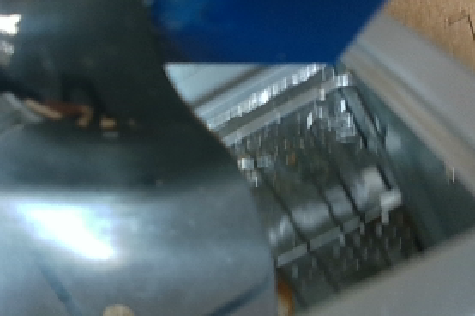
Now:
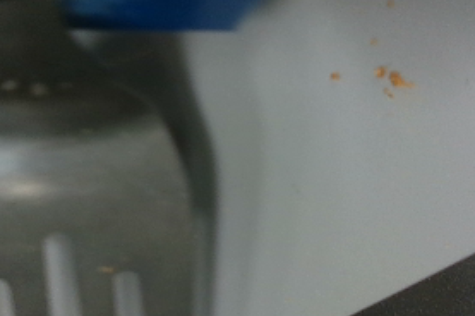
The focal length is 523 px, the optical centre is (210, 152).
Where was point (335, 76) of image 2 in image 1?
out of view
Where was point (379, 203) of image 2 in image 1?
out of view
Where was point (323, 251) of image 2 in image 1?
out of view
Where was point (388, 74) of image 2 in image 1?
out of view
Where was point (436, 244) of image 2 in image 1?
out of view
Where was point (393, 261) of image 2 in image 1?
out of view
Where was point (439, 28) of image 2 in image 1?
out of view
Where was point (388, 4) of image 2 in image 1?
out of view
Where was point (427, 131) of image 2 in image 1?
out of view
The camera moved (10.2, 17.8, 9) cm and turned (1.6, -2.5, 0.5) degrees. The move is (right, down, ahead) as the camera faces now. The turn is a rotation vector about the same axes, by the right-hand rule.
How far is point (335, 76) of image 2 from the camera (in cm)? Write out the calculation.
Same point in image 1: out of view, so can't triangulate
Depth ≈ 8.7 cm
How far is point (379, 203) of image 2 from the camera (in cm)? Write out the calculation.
Same point in image 1: out of view, so can't triangulate
Depth ≈ 9.7 cm
